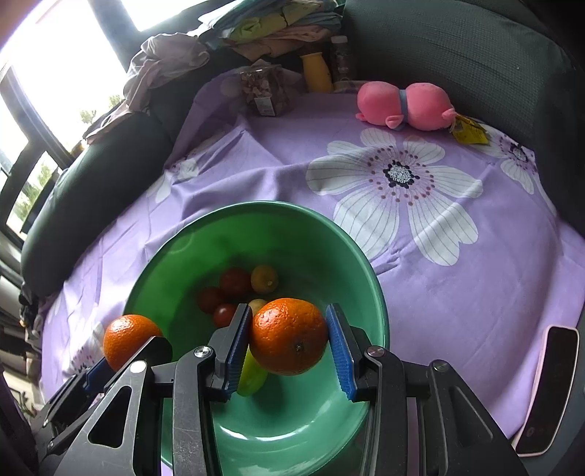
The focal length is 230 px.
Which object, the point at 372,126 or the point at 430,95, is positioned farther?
the point at 372,126

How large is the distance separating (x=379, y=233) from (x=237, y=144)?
29.0 cm

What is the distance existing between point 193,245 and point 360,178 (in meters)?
0.208

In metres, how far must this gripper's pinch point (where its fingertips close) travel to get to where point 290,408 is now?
0.088

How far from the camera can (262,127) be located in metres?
0.412

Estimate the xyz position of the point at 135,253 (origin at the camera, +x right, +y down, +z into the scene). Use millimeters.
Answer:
(-267, 4, 320)

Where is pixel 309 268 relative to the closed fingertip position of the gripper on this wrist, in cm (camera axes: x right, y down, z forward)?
(1.3, -2.2, 5.8)

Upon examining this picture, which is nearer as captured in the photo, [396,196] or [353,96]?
[396,196]

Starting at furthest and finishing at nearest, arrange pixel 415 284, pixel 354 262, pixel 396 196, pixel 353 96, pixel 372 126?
pixel 353 96
pixel 372 126
pixel 396 196
pixel 415 284
pixel 354 262

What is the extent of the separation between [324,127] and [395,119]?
0.421 feet

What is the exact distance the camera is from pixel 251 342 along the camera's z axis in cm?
10.3

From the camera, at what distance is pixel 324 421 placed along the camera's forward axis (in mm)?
121

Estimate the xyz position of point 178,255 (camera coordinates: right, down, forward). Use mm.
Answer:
(-105, 4, 191)

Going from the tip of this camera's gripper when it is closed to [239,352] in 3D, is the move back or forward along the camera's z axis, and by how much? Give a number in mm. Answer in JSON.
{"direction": "back", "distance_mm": 43}

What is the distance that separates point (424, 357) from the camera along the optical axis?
0.143 metres

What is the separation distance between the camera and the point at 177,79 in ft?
1.275

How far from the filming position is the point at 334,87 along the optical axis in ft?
1.514

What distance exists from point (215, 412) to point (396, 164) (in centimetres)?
35.4

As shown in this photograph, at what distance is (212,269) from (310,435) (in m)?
0.174

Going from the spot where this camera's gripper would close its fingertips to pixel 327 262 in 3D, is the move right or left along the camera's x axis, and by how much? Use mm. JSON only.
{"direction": "right", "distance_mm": 25}

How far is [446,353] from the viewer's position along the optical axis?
138 millimetres

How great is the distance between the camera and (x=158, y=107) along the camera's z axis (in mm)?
408

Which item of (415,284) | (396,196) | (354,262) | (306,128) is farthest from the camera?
(306,128)

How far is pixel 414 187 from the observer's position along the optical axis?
240 millimetres

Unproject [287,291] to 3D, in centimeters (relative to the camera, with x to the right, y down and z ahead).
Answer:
(-0.3, 3.6, 20.1)

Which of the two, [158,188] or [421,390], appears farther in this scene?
[158,188]

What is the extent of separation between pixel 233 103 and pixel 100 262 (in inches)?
18.68
